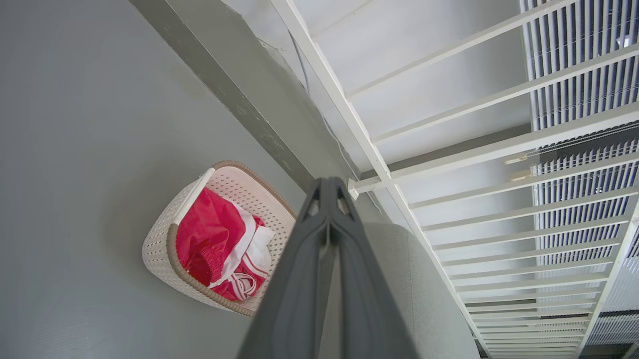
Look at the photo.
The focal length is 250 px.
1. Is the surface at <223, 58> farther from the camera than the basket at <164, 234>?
Yes.
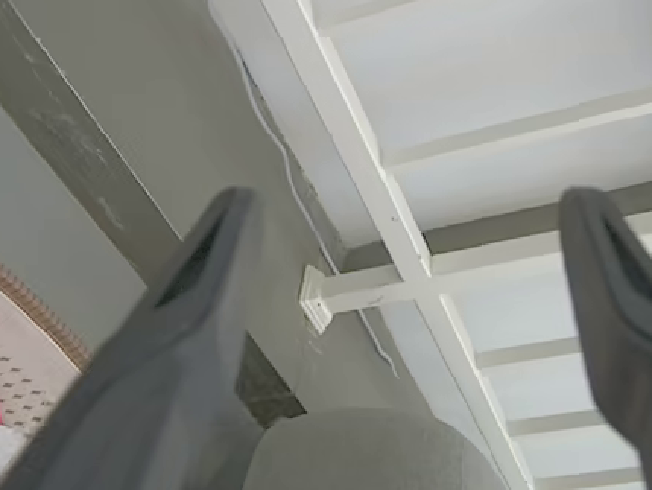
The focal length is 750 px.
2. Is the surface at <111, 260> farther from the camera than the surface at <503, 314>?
No.
